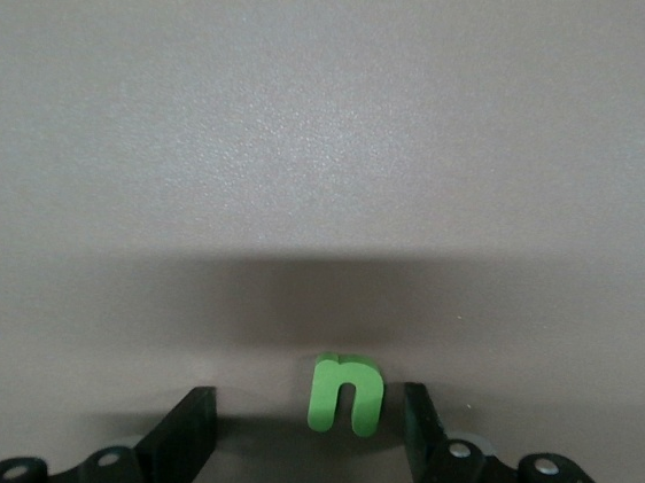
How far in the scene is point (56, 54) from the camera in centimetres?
14.3

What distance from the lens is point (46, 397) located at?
15.0 cm

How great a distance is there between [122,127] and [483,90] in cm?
11.9

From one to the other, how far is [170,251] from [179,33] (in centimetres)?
7.1

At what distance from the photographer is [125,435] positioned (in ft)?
0.50

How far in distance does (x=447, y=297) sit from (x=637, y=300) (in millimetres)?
67

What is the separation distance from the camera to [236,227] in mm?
147

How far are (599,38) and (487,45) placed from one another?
0.04m

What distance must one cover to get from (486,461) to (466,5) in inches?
5.42

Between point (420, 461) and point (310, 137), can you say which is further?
point (310, 137)

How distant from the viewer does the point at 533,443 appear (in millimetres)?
153

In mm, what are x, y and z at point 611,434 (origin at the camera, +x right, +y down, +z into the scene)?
(102, 68, 153)

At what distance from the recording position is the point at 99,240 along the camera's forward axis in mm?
147

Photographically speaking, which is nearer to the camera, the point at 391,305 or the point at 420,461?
the point at 420,461

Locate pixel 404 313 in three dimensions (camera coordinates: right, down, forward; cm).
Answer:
(2.8, 2.4, 15.0)

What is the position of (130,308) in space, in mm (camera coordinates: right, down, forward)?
(-63, 22, 148)

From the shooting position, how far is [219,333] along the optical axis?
0.15 m

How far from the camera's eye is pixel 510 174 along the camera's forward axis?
0.483ft

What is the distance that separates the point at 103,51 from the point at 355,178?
0.09 m

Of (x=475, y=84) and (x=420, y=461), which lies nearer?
(x=420, y=461)

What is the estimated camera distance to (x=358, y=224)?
0.484 ft
